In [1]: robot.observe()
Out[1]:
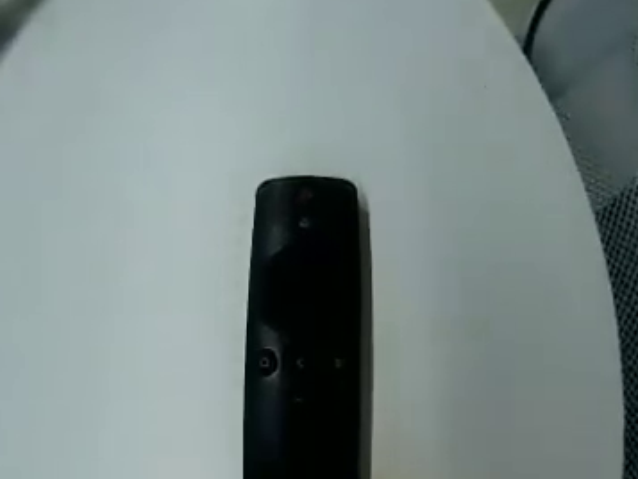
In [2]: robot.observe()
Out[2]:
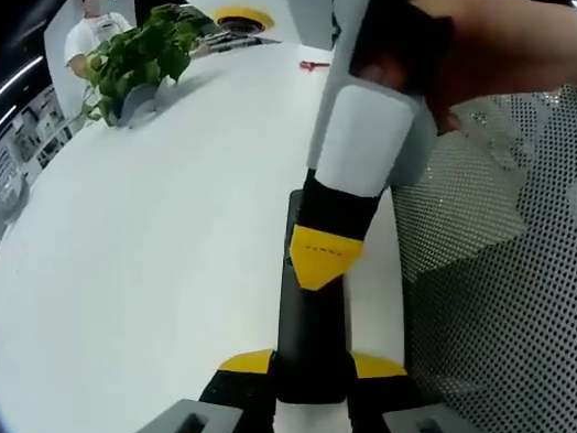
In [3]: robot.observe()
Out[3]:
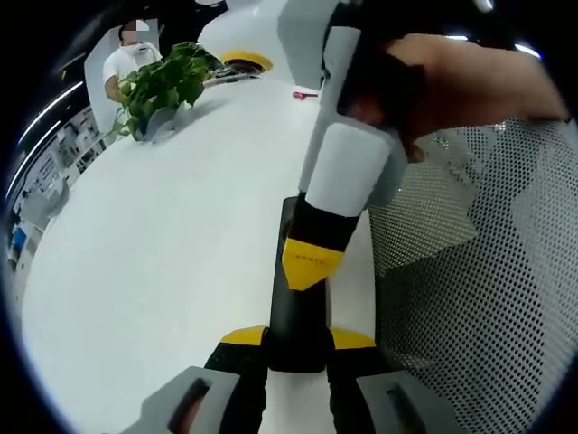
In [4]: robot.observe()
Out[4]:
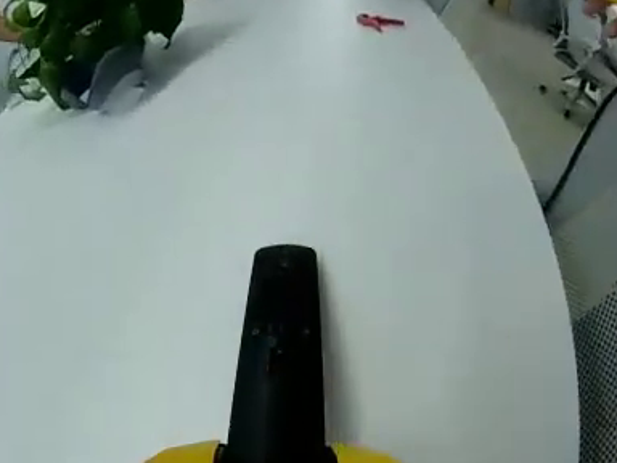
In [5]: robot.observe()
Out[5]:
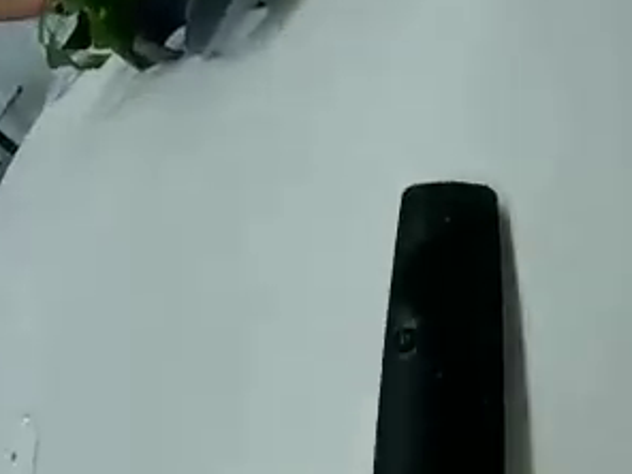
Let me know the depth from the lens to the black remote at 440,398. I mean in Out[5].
Looking through the camera, the black remote at 440,398 is about 0.114 metres away.
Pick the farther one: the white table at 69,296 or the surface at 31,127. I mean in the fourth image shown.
When the white table at 69,296 and the surface at 31,127 are compared by camera distance, the farther is the surface at 31,127.
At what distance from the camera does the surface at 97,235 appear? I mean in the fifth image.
The distance from the camera to the surface at 97,235 is 0.339 metres.
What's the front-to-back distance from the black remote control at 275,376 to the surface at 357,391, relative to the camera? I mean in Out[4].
Along the optical axis, the surface at 357,391 is offset behind the black remote control at 275,376 by 0.041 metres.
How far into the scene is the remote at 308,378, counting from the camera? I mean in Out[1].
The picture puts the remote at 308,378 at a depth of 0.105 metres.
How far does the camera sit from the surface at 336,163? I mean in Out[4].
Seen from the camera, the surface at 336,163 lies at a depth of 0.275 metres.
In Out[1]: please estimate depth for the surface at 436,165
The range from the camera to the surface at 436,165 is 0.157 metres.
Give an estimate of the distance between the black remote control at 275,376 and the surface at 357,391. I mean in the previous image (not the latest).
In the real scene, the black remote control at 275,376 and the surface at 357,391 are separated by 0.062 metres, point to point.
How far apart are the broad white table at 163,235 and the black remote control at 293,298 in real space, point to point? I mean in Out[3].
The Euclidean distance from the broad white table at 163,235 to the black remote control at 293,298 measures 0.170 metres.
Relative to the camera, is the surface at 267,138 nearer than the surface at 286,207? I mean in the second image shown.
no
